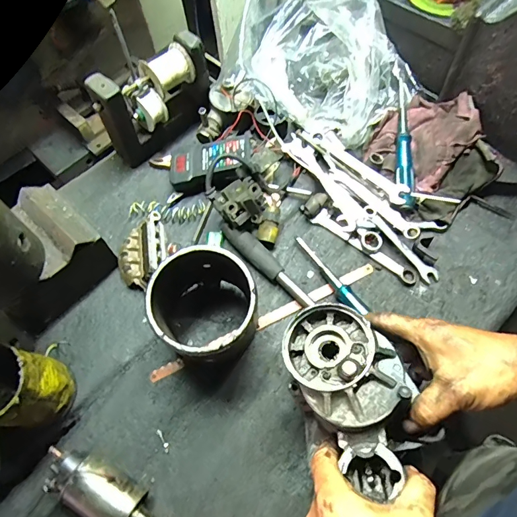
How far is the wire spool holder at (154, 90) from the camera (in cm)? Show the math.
Edge pixels: (100, 120), (208, 69)
Physical size parallel to the image plane ≈ 17.1 cm
Size in pixels = sqrt((208 - 100)^2 + (120 - 69)^2) = 119 px
Focal length ≈ 400 px
Distance from the camera = focal length * physical size / size in pixels = 400 * 17.1 / 119 = 57.5 cm
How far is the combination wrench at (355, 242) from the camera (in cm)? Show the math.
Edge pixels: (317, 214), (417, 280)
Physical size parallel to the image plane ≈ 16.0 cm
Size in pixels = sqrt((417 - 317)^2 + (280 - 214)^2) = 120 px
Distance from the camera = focal length * physical size / size in pixels = 400 * 16.0 / 120 = 53.3 cm
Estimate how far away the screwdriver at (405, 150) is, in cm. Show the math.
Edge pixels: (401, 77), (405, 207)
Physical size parallel to the image plane ≈ 17.8 cm
Size in pixels = sqrt((405 - 401)^2 + (207 - 77)^2) = 130 px
Distance from the camera = focal length * physical size / size in pixels = 400 * 17.8 / 130 = 54.8 cm
